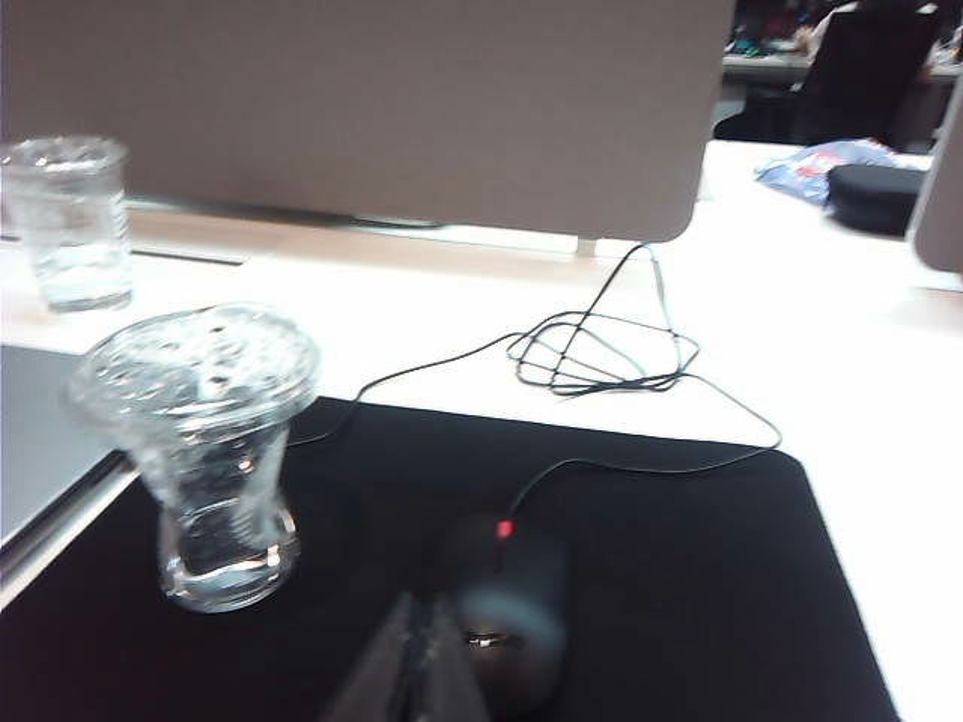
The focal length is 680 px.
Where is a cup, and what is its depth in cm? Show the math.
Position in the image: (62, 187)
Edge pixels: (61, 138), (69, 311)
Span in pixels = sqrt((69 - 61)**2 + (311 - 138)**2) = 173 px
Actual span ~ 13.3 cm
Depth = focal length * actual span / span in pixels = 680 * 13.3 / 173 = 52.3 cm
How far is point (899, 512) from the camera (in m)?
0.368
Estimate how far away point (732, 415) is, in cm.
44.9
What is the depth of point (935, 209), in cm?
62.8
